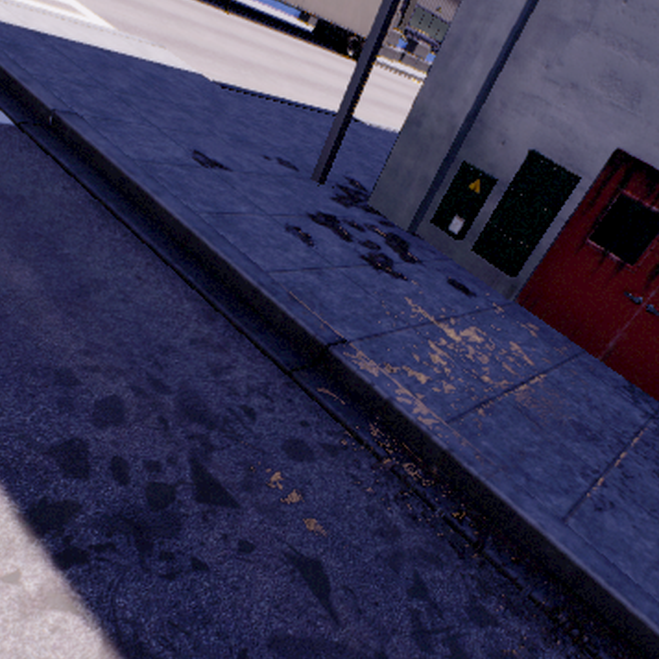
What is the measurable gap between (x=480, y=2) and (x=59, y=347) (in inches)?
301

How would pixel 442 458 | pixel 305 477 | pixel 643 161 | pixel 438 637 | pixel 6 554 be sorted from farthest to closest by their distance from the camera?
pixel 643 161
pixel 442 458
pixel 305 477
pixel 438 637
pixel 6 554

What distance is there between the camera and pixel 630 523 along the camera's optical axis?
16.9 ft

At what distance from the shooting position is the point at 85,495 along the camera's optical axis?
131 inches

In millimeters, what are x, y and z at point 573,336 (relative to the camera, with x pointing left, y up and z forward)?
(-3575, -170, 8868)

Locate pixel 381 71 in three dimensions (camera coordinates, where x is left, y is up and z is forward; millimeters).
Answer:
(-3109, 15531, 39246)

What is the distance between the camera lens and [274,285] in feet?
20.1

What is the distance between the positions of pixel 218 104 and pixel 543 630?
10.8 m

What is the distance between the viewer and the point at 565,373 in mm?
7629

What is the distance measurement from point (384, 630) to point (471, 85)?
7.96 meters

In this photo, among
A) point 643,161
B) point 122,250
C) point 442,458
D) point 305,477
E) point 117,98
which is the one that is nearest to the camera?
point 305,477

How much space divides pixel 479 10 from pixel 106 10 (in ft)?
38.3

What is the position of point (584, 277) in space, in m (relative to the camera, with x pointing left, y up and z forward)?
(-3.62, 0.67, 8.72)

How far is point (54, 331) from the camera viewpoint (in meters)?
4.51

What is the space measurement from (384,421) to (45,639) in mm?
3304

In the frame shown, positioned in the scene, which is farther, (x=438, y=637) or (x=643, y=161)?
(x=643, y=161)

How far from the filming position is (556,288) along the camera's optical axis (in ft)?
29.4

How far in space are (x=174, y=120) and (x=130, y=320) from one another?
563 cm

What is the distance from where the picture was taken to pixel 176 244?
21.3 ft

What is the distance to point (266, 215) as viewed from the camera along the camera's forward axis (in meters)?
7.88

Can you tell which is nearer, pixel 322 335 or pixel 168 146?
pixel 322 335

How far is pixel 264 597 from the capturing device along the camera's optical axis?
324cm

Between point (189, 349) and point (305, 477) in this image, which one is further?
point (189, 349)
